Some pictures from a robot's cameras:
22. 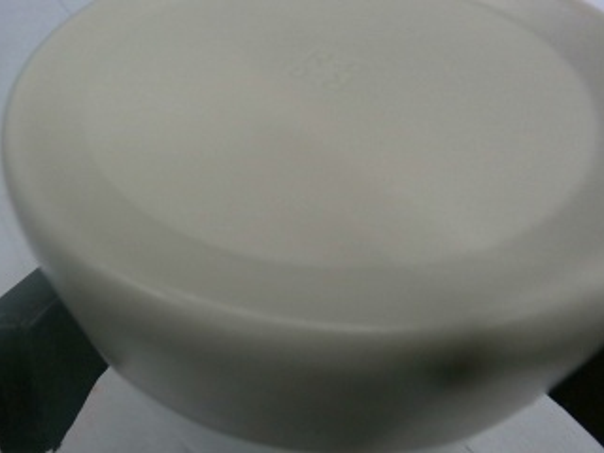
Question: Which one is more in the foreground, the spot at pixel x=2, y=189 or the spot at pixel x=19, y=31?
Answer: spot at pixel x=2, y=189

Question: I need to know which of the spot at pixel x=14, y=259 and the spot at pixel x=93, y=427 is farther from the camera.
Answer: spot at pixel x=14, y=259

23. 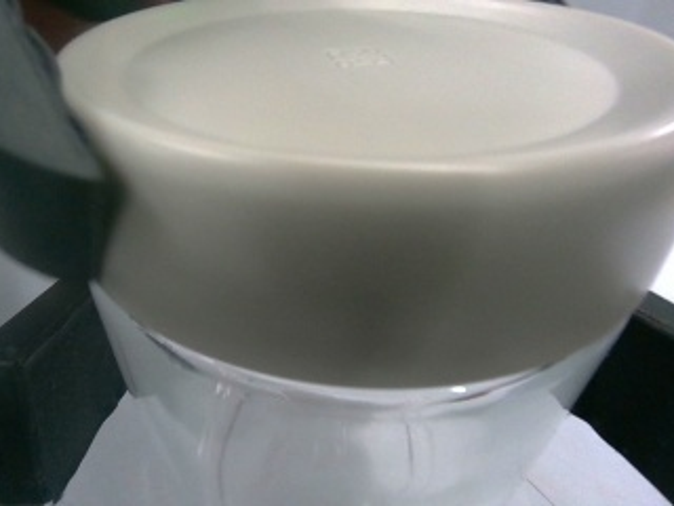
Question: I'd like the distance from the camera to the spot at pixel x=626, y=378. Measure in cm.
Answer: 7.9

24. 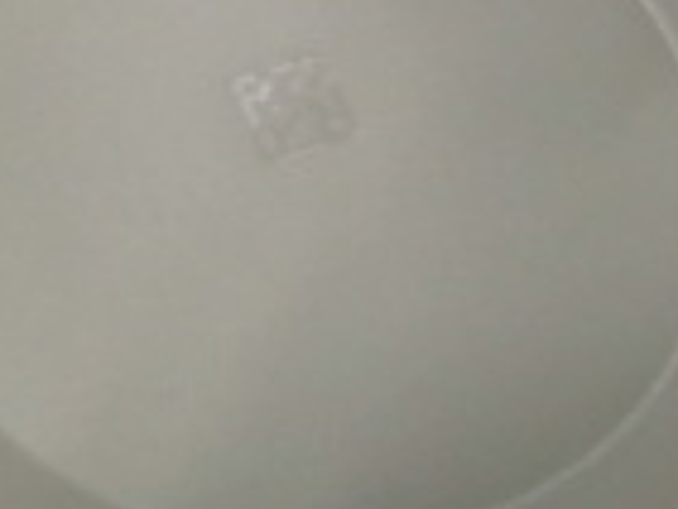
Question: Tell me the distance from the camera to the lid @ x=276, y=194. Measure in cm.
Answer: 7.8

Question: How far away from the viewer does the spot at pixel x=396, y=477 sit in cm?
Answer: 6.9

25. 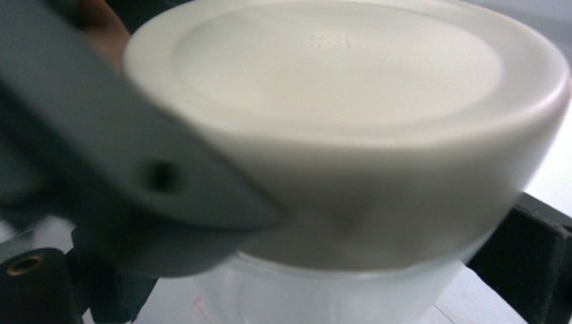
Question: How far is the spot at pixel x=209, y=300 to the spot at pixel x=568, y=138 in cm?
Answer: 34.8

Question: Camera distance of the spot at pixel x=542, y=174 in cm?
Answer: 24.5

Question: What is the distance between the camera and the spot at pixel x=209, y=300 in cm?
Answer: 18.5

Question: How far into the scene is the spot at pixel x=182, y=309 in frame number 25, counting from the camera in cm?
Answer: 18.1

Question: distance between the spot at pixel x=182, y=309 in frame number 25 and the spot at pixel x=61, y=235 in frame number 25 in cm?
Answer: 12.6

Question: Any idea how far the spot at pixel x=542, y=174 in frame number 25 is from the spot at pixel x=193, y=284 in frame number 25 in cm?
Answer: 29.1

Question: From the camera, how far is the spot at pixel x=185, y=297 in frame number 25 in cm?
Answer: 18.6

